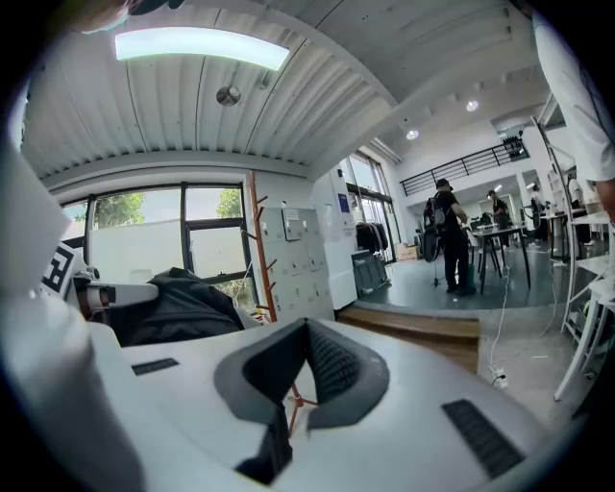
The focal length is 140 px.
* **pixel [395, 223] camera range:** 5.72 m
* **farther target (pixel [261, 176], pixel [210, 239]):** Pixel [261, 176]
* **sensor-to-pixel [271, 191] distance:** 2.28 m
* **3D distance between pixel [234, 225] and pixel [271, 191]:** 0.81 m
* **Euclidean pixel [381, 262]–pixel [261, 176]:** 2.92 m
* **range pixel [395, 223] to pixel [210, 239]:** 6.51 m
